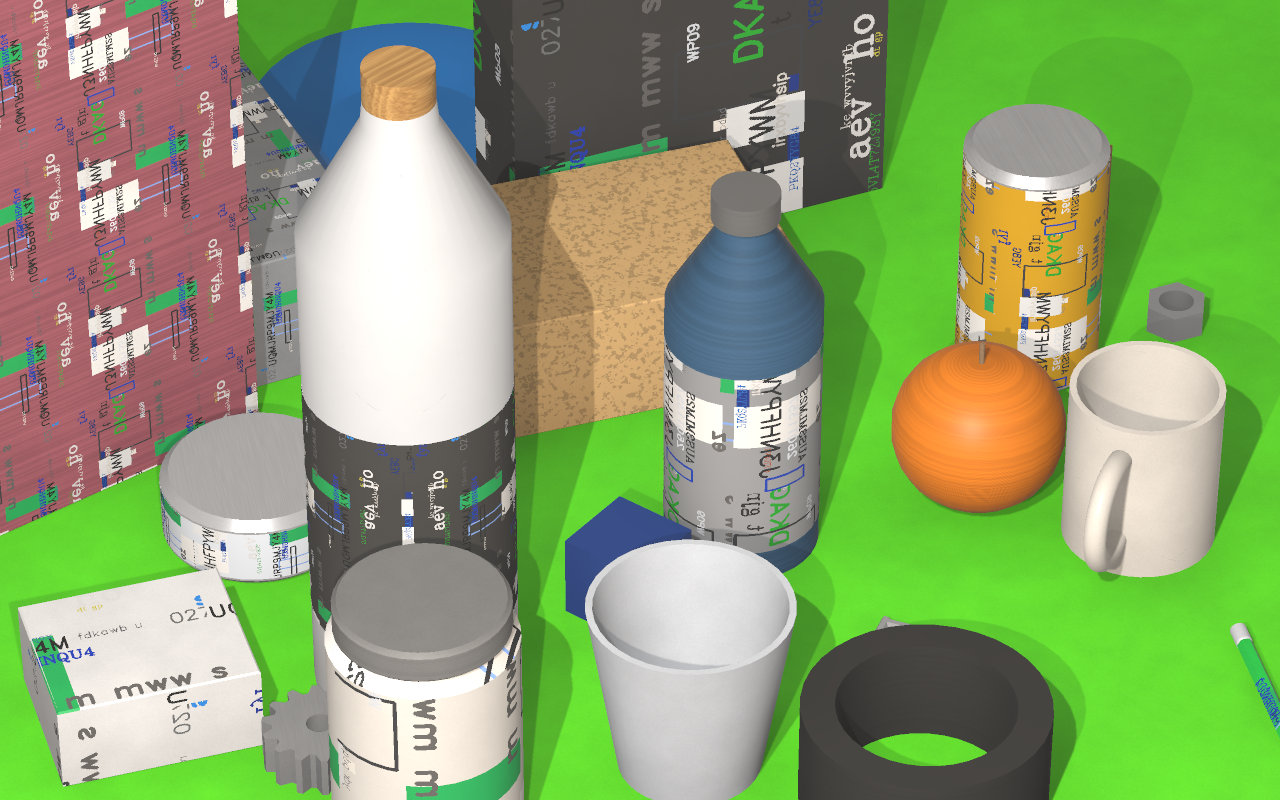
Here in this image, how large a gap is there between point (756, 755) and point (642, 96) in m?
0.394

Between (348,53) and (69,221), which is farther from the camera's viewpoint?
(348,53)

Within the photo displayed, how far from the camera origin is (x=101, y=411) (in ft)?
7.982

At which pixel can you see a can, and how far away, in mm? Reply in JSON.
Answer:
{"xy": [1033, 235], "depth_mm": 2456}

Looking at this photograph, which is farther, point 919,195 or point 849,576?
point 919,195

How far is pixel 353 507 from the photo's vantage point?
7.416 ft

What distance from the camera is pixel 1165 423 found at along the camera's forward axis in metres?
2.438

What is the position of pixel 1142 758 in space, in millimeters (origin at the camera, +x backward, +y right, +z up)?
(-2315, 212, -151)

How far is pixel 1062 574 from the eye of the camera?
241.3cm

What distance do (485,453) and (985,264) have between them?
32.3cm

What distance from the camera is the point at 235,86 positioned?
2.385m

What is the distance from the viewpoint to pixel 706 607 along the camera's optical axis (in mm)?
2310

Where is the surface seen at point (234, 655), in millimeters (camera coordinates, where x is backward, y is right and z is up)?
(-2305, -170, -107)

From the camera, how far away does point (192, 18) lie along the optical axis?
2.349m

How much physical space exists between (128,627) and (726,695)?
264 mm

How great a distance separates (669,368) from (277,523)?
0.185 metres

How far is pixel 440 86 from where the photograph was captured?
2708 millimetres

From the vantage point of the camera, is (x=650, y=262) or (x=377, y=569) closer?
(x=377, y=569)
